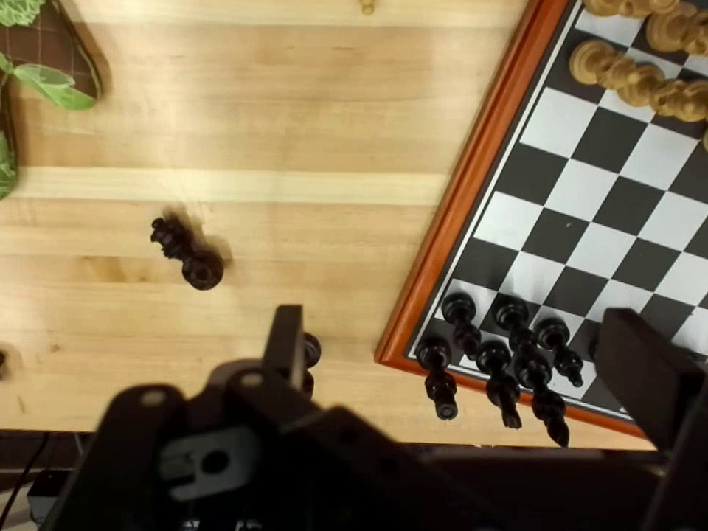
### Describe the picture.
A chess board with dark and light pieces sits on a pale wooden table, with a few loose pieces beside it, a green and brown item in the corner and a black gripper in the foreground.

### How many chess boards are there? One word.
One

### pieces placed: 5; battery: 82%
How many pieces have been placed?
5 pieces

### Depth order question: does the board seen at x=549, y=177 come after the spot at pixel x=349, y=427 going away from the camera? Reply YES or NO.
YES

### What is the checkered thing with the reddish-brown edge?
It is a chess board.

